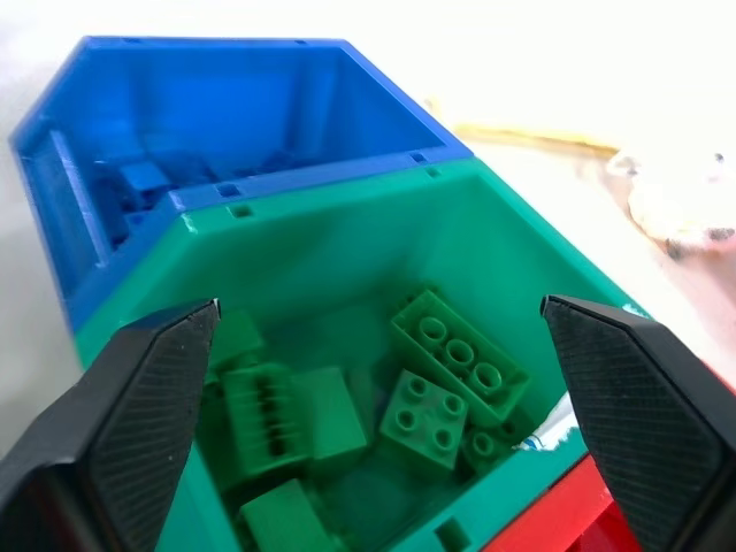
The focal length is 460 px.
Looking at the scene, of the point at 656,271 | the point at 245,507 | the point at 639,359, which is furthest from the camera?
the point at 656,271

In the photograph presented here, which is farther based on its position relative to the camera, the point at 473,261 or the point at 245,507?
the point at 473,261

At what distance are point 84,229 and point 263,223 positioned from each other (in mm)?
74

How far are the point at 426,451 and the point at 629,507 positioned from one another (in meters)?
0.11

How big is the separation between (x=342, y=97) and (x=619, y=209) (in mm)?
263

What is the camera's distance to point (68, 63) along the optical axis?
0.636ft

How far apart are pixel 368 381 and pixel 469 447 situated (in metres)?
0.05

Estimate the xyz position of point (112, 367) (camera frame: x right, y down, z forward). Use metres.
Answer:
(-0.037, 0.014, 0.066)

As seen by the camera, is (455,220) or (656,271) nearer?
(455,220)

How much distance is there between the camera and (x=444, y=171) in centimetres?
19.6

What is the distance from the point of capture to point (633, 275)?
1.066 ft

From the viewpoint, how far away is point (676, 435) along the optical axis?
0.06 m

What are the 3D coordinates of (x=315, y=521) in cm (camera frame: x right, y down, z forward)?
(-1.4, 7.6, 13.8)

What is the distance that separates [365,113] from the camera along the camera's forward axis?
0.25 metres

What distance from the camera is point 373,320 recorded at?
22.6cm

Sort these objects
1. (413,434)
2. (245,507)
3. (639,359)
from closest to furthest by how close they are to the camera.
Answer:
1. (639,359)
2. (245,507)
3. (413,434)

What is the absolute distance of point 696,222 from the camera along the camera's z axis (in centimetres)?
33.8

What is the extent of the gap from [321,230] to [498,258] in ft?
0.28

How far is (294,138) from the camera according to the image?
0.28 metres

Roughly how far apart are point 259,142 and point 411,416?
0.583 feet

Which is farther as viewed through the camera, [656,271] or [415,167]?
[656,271]

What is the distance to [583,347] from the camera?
86 mm

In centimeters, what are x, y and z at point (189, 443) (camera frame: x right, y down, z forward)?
(-3.1, 3.0, 8.0)
